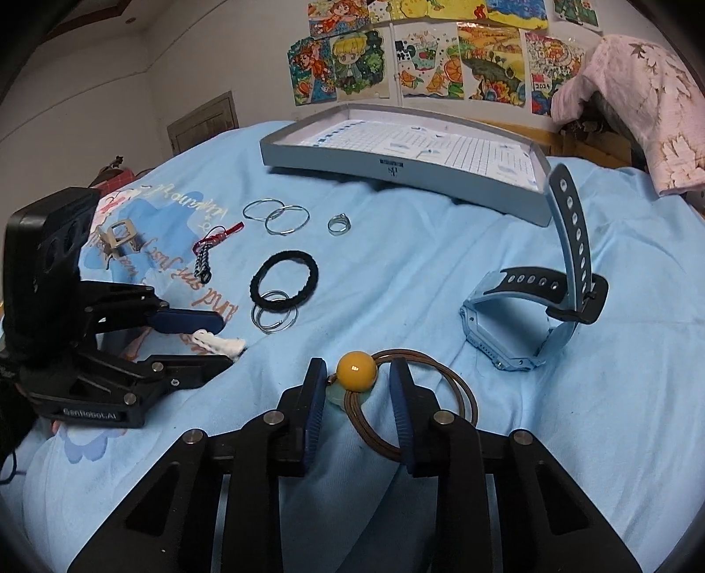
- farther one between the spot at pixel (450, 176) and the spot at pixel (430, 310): The spot at pixel (450, 176).
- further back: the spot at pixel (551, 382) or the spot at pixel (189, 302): The spot at pixel (189, 302).
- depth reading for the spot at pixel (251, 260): 21.4cm.
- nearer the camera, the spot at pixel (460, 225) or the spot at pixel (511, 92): The spot at pixel (460, 225).
